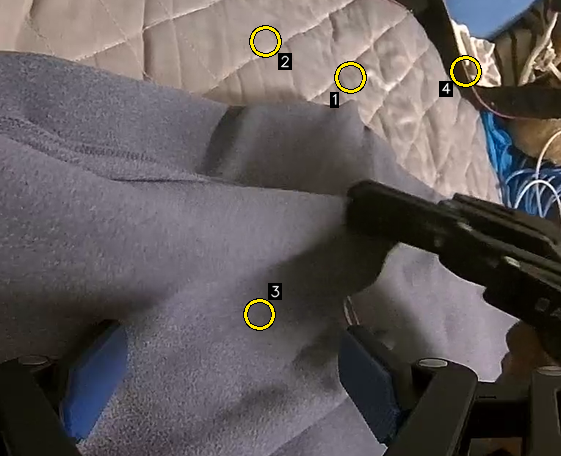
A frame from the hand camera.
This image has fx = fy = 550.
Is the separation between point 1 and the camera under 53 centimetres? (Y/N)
Y
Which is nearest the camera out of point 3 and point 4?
point 3
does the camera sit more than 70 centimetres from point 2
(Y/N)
N
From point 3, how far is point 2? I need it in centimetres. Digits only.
20.6
